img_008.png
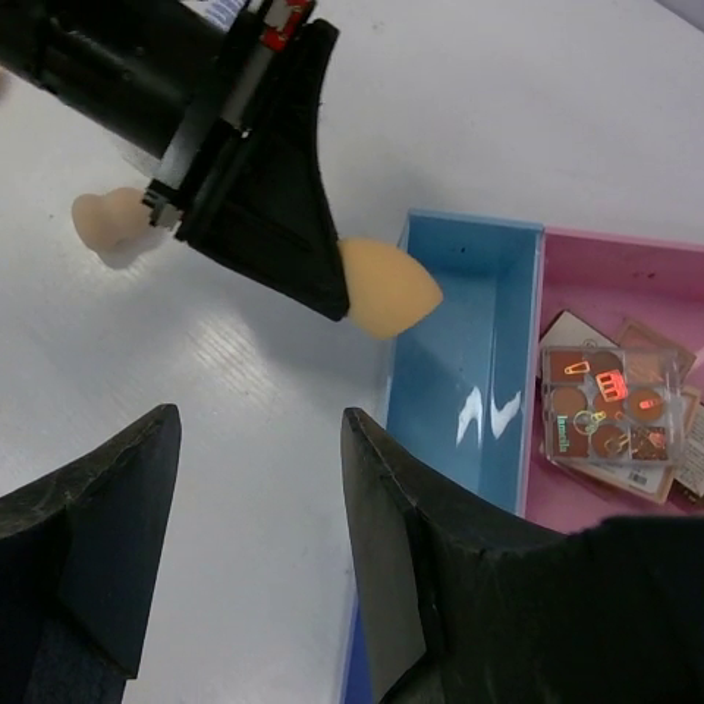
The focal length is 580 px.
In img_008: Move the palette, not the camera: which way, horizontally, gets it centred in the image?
left
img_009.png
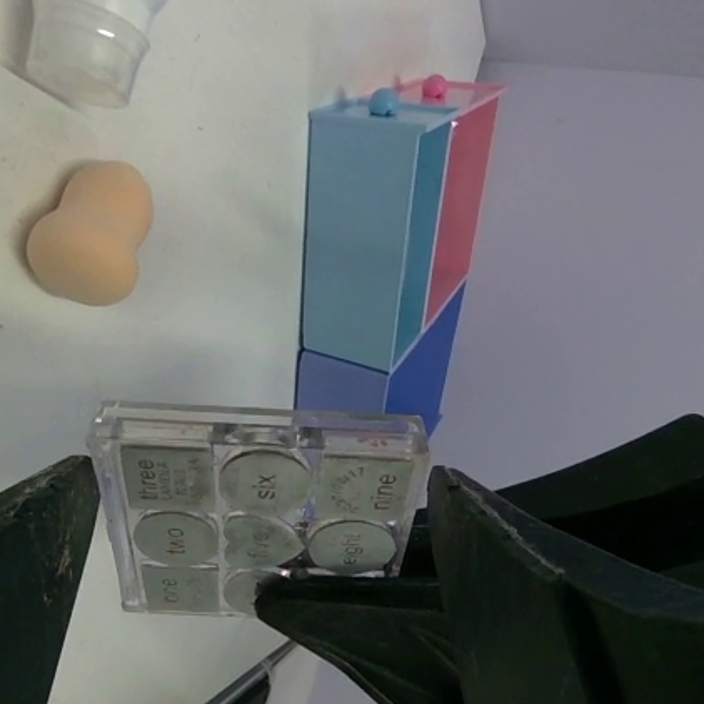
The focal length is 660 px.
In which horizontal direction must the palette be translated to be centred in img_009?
right
